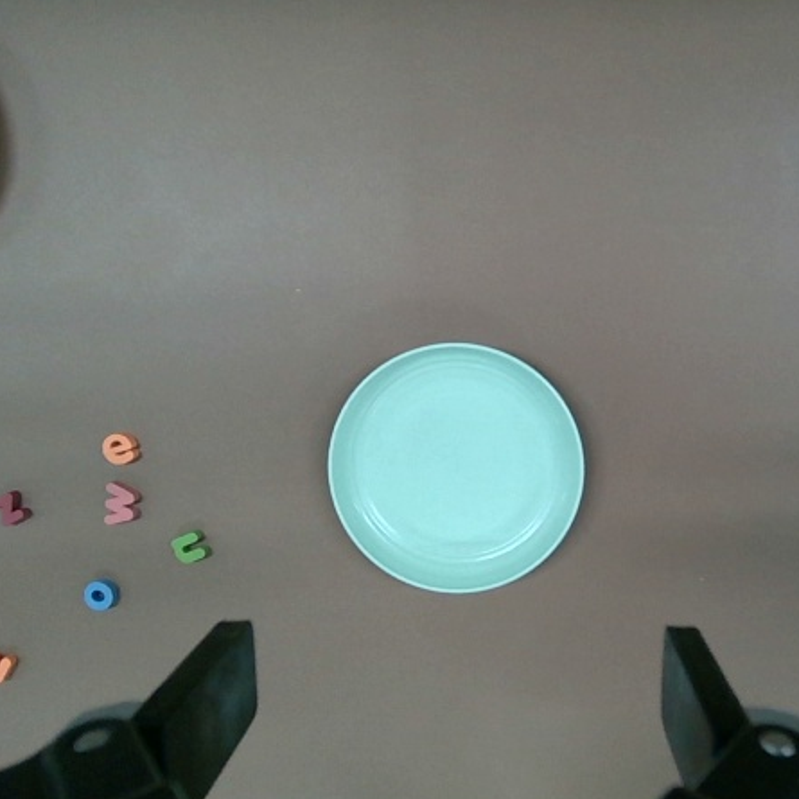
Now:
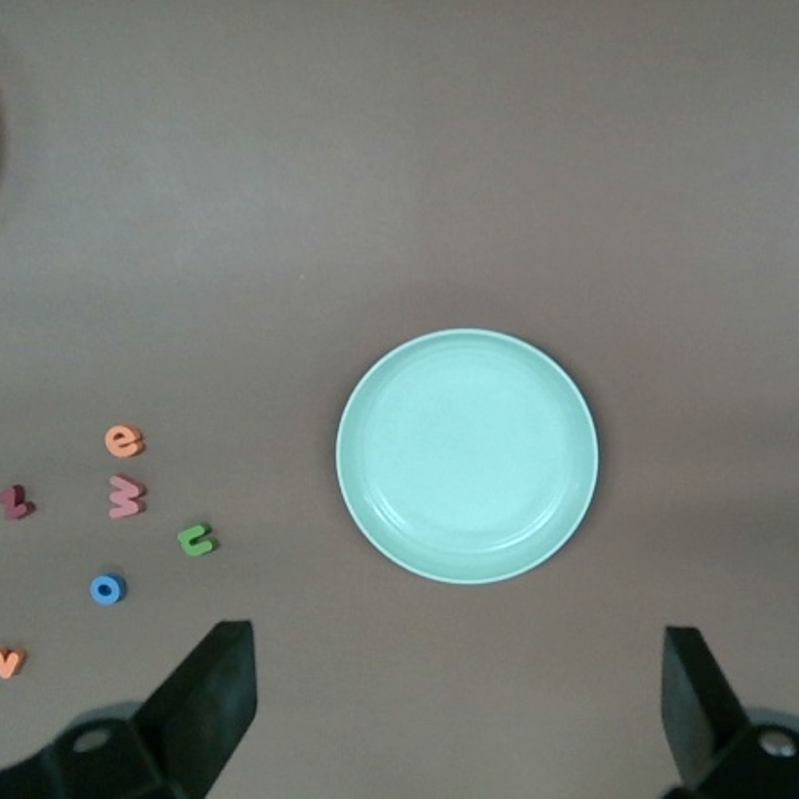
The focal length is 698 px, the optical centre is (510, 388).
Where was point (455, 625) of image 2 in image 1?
[443, 634]
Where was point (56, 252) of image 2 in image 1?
[59, 264]
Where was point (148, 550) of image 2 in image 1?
[141, 556]
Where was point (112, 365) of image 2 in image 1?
[111, 374]
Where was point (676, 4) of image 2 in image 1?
[662, 33]
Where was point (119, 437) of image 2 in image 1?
[116, 444]
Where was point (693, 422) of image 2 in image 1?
[678, 436]
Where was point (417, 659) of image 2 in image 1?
[405, 668]
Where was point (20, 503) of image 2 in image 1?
[17, 509]
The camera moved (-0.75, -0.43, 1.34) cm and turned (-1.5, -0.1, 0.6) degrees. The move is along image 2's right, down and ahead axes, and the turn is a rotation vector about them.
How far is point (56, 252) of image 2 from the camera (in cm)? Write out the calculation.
Match in image 1: (59, 264)
Lens distortion: small
With the camera's turn undone = (59, 264) rotated by (1.5, 0.1, -0.6) degrees = (57, 250)
Parallax in y = 250 - 252 = -2 px, too small to triangulate
Depth by eye ≈ 53.8 cm
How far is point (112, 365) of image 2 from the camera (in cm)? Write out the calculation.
Match in image 1: (111, 374)
Lens distortion: small
With the camera's turn undone = (111, 374) rotated by (1.5, 0.1, -0.6) degrees = (112, 360)
Parallax in y = 360 - 365 = -5 px, too small to triangulate
Depth by eye ≈ 55.0 cm
